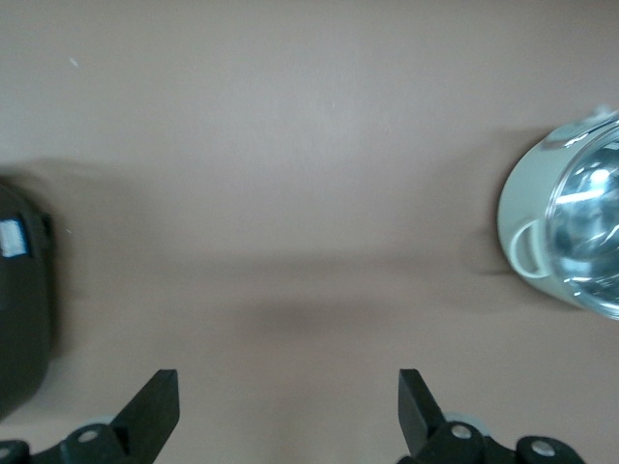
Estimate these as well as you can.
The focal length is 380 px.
The z-distance from the camera to the spot at (232,68) is five hundred thirty millimetres.
Along the camera's viewing axis, the spot at (527,43) is five hundred twenty-one millimetres out.
The 3D distance between the spot at (107,67) and the spot at (232,68) comes to one hundred seventy-nine millimetres.
In camera coordinates, the spot at (482,427) has a depth of six hundred three millimetres.
In the real scene, the spot at (527,43) and the spot at (154,293) are separated by six hundred fifty-eight millimetres, point to point.
The camera is separated from the spot at (364,333) by five hundred eighty-six millimetres.
